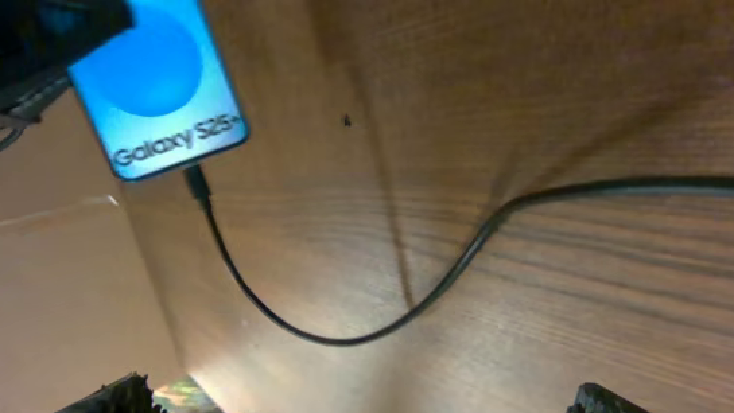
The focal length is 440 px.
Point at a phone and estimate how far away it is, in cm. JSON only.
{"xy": [163, 135], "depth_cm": 21.6}
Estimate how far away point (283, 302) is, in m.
0.392
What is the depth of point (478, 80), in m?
0.167
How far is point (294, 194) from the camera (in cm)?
30.9
